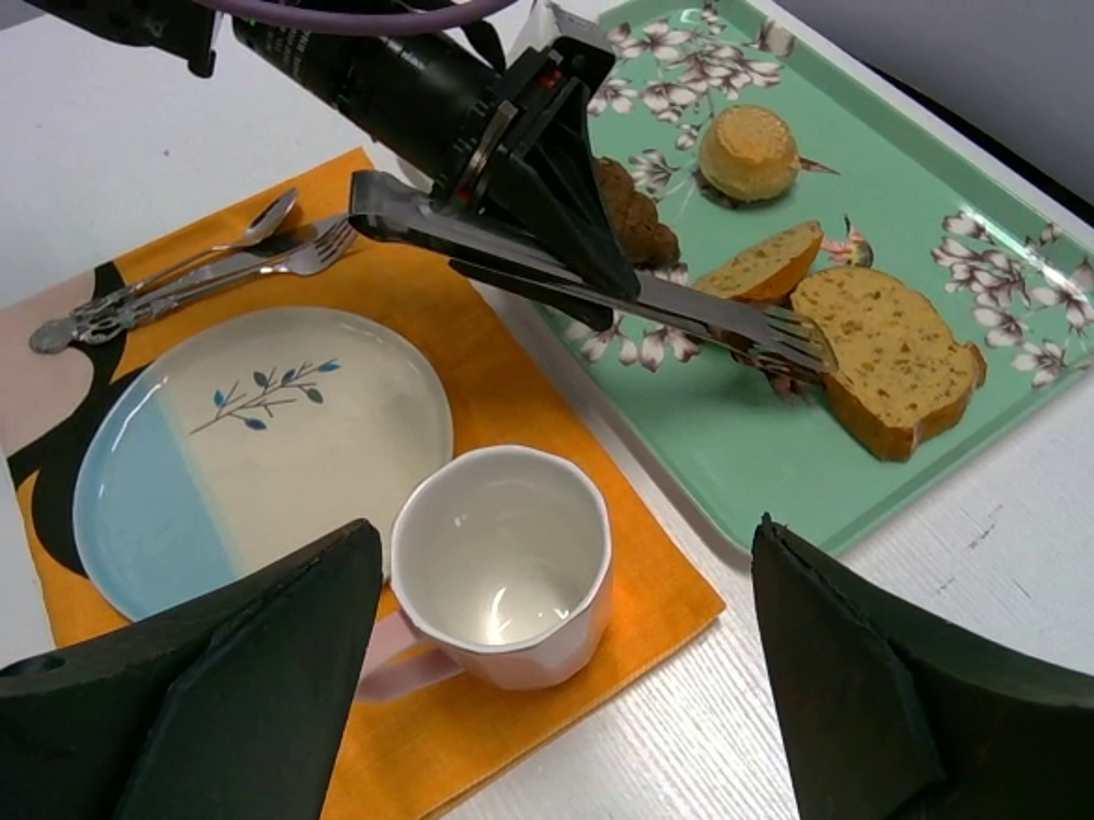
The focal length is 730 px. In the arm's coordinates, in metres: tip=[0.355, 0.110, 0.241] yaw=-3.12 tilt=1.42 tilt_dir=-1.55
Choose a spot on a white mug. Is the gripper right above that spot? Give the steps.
White mug: pixel (504, 539)
Going straight down, the gripper lands at: (590, 735)
Error right in the picture ≈ -0.039 m
Error up in the picture ≈ 0.078 m
Picture right, in the arm's axes = (cos(yaw), sin(yaw)) = (cos(-3.12), sin(-3.12)) = (-1.000, -0.022)
Picture up, in the arm's axes = (-sin(yaw), cos(yaw)) = (0.022, -1.000)
Move = error right × picture right + error up × picture up = -0.039 × (-1.000, -0.022) + 0.078 × (0.022, -1.000) = (0.041, -0.077) m
Target = tip + move = (0.355, 0.110) + (0.041, -0.077) = (0.396, 0.033) m
Length of the move = √(0.041² + (-0.077)²) = 0.087 m
Lined up (within 0.02 m)? 0.087 ≥ 0.02, so no
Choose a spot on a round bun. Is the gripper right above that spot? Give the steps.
Round bun: pixel (748, 148)
Going straight down, the gripper lands at: (590, 735)
Error right in the picture ≈ 0.101 m
Error up in the picture ≈ 0.353 m
Picture right, in the arm's axes = (cos(yaw), sin(yaw)) = (cos(-3.12), sin(-3.12)) = (-1.000, -0.022)
Picture up, in the arm's axes = (-sin(yaw), cos(yaw)) = (0.022, -1.000)
Move = error right × picture right + error up × picture up = 0.101 × (-1.000, -0.022) + 0.353 × (0.022, -1.000) = (-0.093, -0.355) m
Target = tip + move = (0.355, 0.110) + (-0.093, -0.355) = (0.262, -0.245) m
Length of the move = √((-0.093)² + (-0.355)²) = 0.367 m
Lined up (within 0.02 m)? 0.367 ≥ 0.02, so no
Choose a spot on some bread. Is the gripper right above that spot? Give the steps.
Bread: pixel (904, 381)
Going straight down, the gripper lands at: (590, 735)
Error right in the picture ≈ 0.173 m
Error up in the picture ≈ 0.180 m
Picture right, in the arm's axes = (cos(yaw), sin(yaw)) = (cos(-3.12), sin(-3.12)) = (-1.000, -0.022)
Picture up, in the arm's axes = (-sin(yaw), cos(yaw)) = (0.022, -1.000)
Move = error right × picture right + error up × picture up = 0.173 × (-1.000, -0.022) + 0.180 × (0.022, -1.000) = (-0.169, -0.184) m
Target = tip + move = (0.355, 0.110) + (-0.169, -0.184) = (0.186, -0.074) m
Length of the move = √((-0.169)² + (-0.184)²) = 0.250 m
Lined up (within 0.02 m)? 0.250 ≥ 0.02, so no
